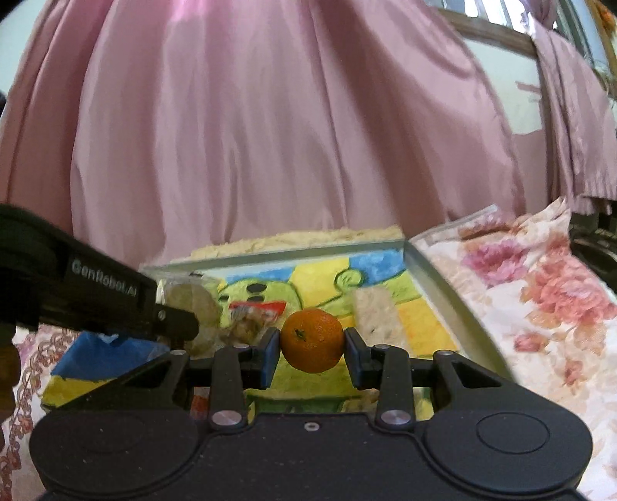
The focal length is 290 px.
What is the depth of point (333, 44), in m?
0.42
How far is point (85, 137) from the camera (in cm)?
36.9
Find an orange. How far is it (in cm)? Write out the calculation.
Location: (311, 341)
Opposite edges: (312, 308), (312, 374)
Span in pixels = 374 - 308 = 66 px
True span ≈ 3.1 cm
Depth = focal length * true span / span in pixels = 290 * 3.1 / 66 = 13.6 cm
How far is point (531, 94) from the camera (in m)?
0.45
